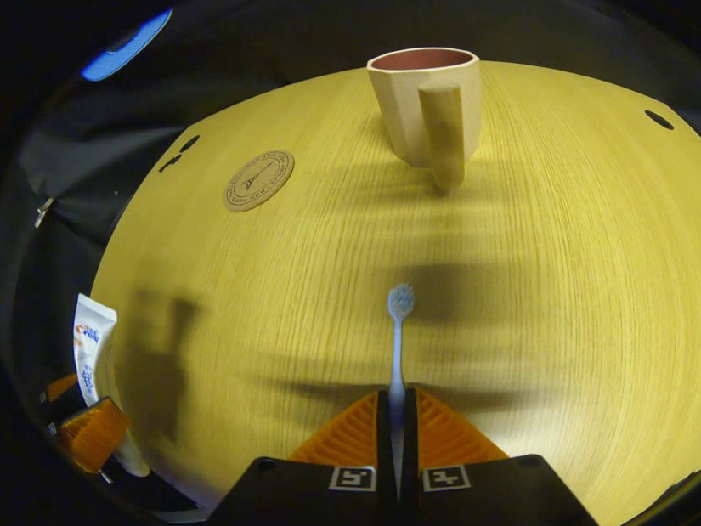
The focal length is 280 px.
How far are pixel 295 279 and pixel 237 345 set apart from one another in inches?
3.01

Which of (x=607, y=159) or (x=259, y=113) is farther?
(x=259, y=113)

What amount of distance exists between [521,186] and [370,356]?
0.176 m

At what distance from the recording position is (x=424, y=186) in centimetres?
19.9

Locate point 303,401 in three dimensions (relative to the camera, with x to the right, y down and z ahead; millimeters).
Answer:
(-35, 102, 158)

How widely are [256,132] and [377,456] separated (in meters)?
0.433

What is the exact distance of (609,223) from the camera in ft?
0.433

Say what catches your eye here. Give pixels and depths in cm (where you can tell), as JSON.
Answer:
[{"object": "cup", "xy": [426, 105], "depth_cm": 11.7}, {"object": "coaster", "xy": [260, 180], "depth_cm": 27.4}, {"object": "toothbrush", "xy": [398, 338], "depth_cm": 15.5}, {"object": "toothpaste", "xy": [89, 342]}]

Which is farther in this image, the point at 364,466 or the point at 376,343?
the point at 376,343

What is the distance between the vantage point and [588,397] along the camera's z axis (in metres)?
0.095

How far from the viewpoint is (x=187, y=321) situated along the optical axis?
228mm

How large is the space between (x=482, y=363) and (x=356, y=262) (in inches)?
4.36

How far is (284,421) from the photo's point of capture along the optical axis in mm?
156

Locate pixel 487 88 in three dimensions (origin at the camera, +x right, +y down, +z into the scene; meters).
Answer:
(0.154, -0.252, 0.241)

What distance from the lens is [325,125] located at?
0.290 meters

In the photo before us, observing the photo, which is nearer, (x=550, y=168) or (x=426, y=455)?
(x=426, y=455)

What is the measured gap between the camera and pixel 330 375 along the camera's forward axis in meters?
0.161

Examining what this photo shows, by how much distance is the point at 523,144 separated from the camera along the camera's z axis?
0.187m
